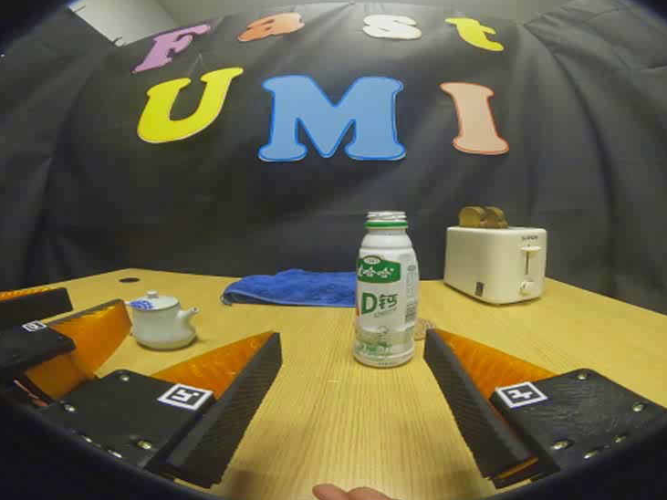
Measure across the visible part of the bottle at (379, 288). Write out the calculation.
Actual size ≈ 6.3 cm
Opposite edges: (355, 288), (419, 290)
Size in the image = √((419 - 355)² + (290 - 288)²) = 64 px
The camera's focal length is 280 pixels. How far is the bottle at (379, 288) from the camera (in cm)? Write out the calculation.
Depth = focal length · actual size / size in the image = 280 · 6.3 / 64 = 27.6 cm
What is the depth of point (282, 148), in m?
0.63
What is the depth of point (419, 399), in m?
0.19
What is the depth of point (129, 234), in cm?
64.5
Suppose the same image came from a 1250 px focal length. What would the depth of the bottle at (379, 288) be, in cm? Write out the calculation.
Depth = focal length · actual size / size in the image = 1250 · 6.3 / 64 = 123.0 cm
